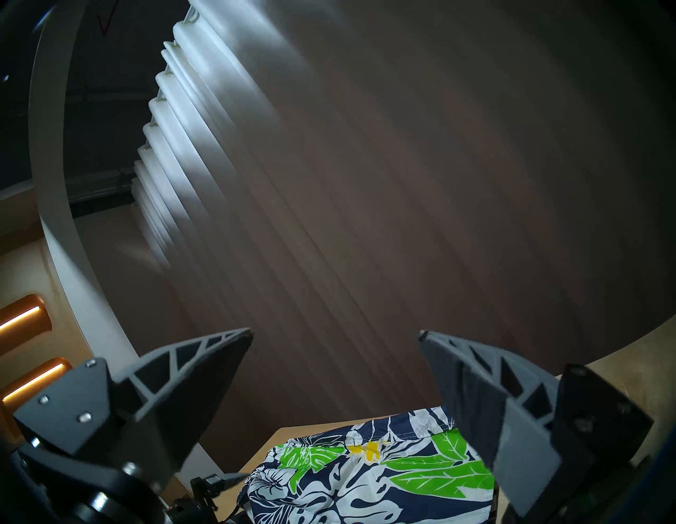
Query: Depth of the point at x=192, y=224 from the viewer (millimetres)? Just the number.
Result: 1605
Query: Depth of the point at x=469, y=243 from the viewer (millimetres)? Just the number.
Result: 787
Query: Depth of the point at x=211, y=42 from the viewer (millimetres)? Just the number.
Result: 1117
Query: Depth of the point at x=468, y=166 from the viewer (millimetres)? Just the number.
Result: 717
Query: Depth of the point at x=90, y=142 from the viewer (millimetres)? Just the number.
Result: 1812
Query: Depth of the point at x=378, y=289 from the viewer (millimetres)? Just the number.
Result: 1023
